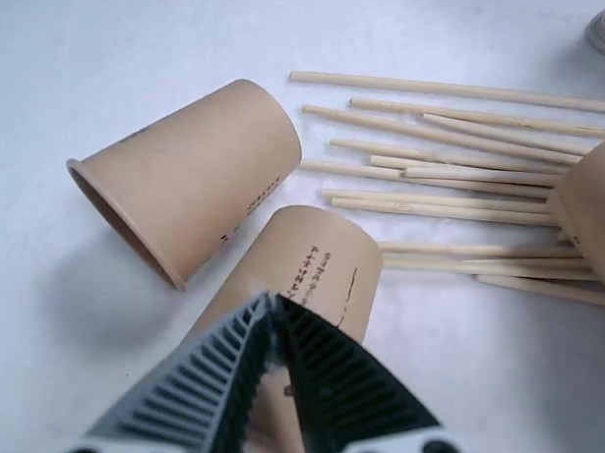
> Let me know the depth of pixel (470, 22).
25 cm
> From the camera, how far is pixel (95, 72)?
26 cm
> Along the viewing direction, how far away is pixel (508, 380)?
18 cm
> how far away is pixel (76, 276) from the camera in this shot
21 cm
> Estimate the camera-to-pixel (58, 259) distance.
21 cm
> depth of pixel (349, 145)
22 cm
